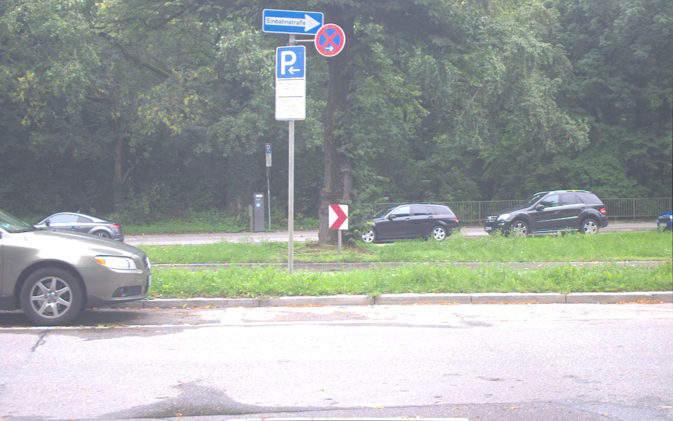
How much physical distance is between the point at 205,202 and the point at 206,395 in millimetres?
44045

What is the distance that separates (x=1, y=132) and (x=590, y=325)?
40.9 meters

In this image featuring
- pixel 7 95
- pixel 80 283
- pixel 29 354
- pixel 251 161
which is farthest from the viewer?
pixel 251 161

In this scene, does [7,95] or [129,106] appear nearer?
[7,95]

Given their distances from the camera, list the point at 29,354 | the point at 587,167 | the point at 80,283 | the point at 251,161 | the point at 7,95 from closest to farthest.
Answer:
1. the point at 29,354
2. the point at 80,283
3. the point at 7,95
4. the point at 251,161
5. the point at 587,167

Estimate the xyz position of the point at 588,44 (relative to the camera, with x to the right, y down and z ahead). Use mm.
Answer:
(12205, -7733, 57694)

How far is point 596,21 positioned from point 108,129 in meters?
25.2

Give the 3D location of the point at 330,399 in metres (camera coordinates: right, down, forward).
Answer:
(-0.03, 1.41, 8.81)

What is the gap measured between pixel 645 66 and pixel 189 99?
26554 millimetres

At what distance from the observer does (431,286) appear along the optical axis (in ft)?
50.4

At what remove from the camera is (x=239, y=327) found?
43.6ft

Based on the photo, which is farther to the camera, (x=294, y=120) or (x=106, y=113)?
(x=106, y=113)

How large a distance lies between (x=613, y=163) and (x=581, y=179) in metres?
1.64

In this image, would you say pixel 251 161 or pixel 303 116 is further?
pixel 251 161

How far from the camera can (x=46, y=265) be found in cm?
1270

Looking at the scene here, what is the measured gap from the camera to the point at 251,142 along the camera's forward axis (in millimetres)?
52033

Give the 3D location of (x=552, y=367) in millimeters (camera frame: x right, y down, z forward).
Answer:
(1877, 1374, 10325)

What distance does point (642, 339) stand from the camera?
12.2 m

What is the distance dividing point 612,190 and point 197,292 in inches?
1714

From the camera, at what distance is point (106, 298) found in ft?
42.0

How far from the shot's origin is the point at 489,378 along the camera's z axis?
9.79 m

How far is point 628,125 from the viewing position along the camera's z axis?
61.3 m

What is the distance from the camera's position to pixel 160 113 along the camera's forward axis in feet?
152
